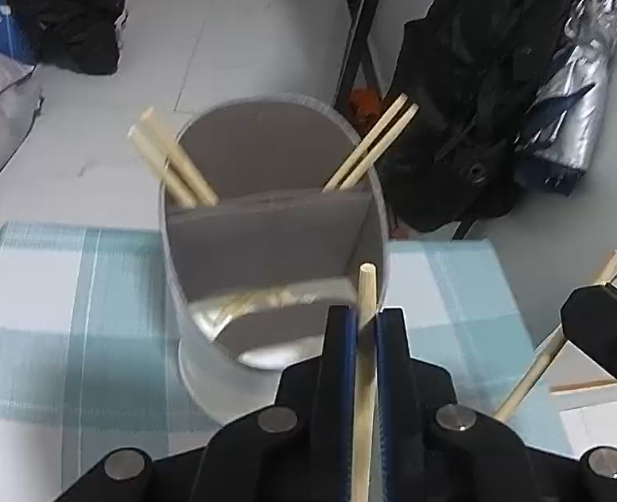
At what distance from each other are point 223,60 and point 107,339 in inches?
48.04

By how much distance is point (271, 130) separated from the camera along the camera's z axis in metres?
0.24

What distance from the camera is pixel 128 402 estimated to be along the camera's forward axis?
299mm

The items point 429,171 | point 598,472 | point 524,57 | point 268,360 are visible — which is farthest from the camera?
point 429,171

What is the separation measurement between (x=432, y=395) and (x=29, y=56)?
4.441 feet

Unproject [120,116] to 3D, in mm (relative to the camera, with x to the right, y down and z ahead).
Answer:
(-474, -321, 1126)

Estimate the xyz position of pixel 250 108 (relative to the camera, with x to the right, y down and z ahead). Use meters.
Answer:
(-0.030, -0.070, 0.236)

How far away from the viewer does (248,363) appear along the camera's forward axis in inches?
8.70

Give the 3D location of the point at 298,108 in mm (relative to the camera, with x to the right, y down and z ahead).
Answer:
(-6, -72, 242)

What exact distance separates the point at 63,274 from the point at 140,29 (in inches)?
53.00

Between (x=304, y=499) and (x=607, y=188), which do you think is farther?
(x=607, y=188)

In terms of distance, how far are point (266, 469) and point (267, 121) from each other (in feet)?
0.64

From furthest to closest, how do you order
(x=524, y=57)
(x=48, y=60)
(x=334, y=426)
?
1. (x=48, y=60)
2. (x=524, y=57)
3. (x=334, y=426)

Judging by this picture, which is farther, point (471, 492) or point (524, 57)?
point (524, 57)

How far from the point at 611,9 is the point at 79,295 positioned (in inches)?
21.43

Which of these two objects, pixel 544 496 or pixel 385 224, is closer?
pixel 544 496

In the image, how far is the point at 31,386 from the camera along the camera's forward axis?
28.7cm

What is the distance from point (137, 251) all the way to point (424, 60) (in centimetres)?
34.9

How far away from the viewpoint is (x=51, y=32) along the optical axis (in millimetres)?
1018

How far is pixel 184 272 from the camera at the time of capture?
23.8 centimetres

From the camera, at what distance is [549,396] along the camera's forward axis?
1.134ft

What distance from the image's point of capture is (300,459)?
0.259ft

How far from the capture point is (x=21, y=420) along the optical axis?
270 mm
